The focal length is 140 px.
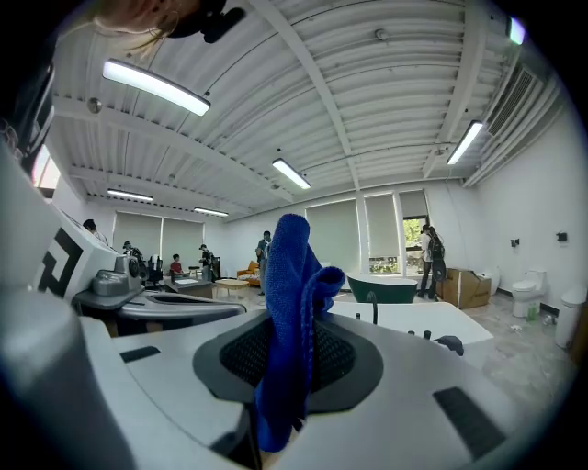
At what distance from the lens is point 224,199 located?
398.0cm

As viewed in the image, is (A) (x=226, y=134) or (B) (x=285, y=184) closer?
(A) (x=226, y=134)

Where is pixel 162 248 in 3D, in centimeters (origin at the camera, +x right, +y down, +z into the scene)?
(-430.8, 15.7, 367.3)

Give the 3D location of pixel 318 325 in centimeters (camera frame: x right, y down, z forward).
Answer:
(1.7, 5.1, 7.9)

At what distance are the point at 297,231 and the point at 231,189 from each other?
12.949ft

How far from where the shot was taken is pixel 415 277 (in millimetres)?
2623

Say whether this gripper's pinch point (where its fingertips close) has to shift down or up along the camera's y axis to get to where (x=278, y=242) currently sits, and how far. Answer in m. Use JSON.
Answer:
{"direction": "up", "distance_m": 0.053}

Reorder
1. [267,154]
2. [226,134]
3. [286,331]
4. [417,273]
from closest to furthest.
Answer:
1. [286,331]
2. [226,134]
3. [267,154]
4. [417,273]

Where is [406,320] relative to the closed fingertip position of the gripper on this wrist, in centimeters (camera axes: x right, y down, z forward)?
(85.4, 51.6, 66.6)

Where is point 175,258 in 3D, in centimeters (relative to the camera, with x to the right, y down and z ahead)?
(-388.6, 49.5, 386.5)

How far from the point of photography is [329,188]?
3.539 metres

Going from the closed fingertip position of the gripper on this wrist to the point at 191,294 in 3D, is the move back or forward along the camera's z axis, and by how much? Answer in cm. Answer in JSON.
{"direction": "forward", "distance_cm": 134.1}

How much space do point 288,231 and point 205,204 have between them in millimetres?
4827

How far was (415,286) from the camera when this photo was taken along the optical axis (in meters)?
1.721

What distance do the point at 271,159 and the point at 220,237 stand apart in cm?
417.5

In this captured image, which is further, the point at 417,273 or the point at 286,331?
the point at 417,273

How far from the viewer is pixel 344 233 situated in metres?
3.662

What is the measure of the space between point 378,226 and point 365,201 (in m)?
0.742

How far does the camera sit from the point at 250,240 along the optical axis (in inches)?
190.63

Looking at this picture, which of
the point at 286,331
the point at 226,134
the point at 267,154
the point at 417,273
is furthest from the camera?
the point at 417,273

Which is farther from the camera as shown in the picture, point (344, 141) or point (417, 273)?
point (417, 273)

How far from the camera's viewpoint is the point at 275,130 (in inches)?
66.74

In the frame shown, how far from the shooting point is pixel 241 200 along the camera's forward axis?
4.170 meters

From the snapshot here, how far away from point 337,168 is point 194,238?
509.8cm

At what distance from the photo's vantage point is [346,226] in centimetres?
363.2

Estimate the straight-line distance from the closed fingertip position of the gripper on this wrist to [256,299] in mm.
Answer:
3430

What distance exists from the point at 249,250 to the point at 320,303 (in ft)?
16.402
